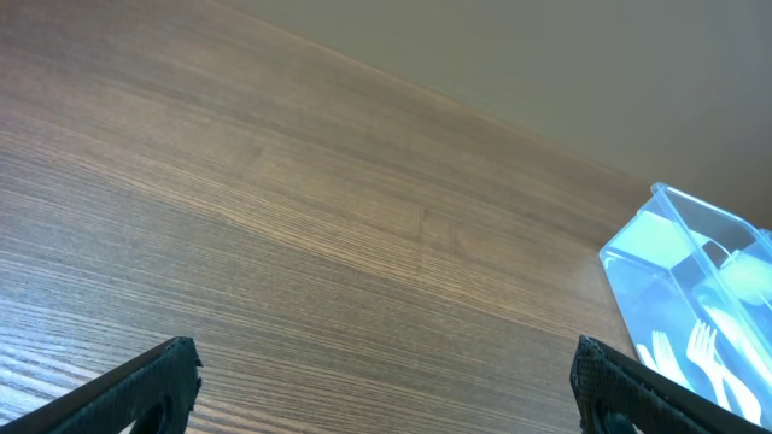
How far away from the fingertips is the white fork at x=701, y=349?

16.9 inches

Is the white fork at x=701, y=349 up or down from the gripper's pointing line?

down

